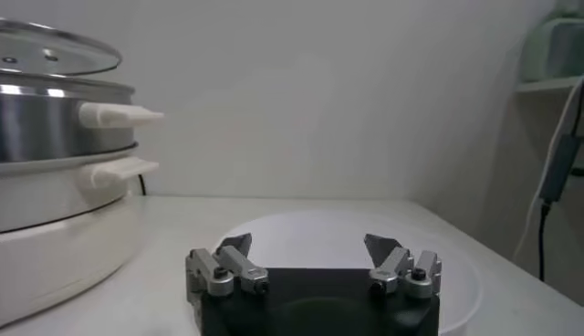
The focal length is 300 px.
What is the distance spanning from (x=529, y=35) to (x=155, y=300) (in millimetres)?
844

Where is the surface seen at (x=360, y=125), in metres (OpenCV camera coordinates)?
(0.147, -0.098, 0.671)

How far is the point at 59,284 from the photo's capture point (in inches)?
11.00

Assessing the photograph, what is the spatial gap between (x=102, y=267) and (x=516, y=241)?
2.862 ft

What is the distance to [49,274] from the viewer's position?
27.2 centimetres

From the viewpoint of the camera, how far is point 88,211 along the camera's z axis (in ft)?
0.997

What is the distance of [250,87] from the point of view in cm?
64.8

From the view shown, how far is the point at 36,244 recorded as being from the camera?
261 millimetres

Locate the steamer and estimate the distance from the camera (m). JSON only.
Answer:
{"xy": [54, 119], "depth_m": 0.259}

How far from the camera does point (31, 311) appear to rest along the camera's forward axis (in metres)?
0.266

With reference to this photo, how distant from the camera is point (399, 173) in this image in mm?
697

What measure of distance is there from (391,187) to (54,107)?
0.632 meters

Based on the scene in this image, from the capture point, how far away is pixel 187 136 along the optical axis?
66.3 centimetres

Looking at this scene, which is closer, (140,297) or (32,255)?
(32,255)

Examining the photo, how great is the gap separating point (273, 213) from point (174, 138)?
0.281 metres

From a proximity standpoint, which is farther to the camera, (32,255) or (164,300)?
(164,300)

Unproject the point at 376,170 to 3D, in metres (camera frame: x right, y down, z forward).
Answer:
(0.188, 0.002, 0.694)

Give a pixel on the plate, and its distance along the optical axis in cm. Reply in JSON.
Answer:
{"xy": [301, 226], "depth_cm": 47.6}
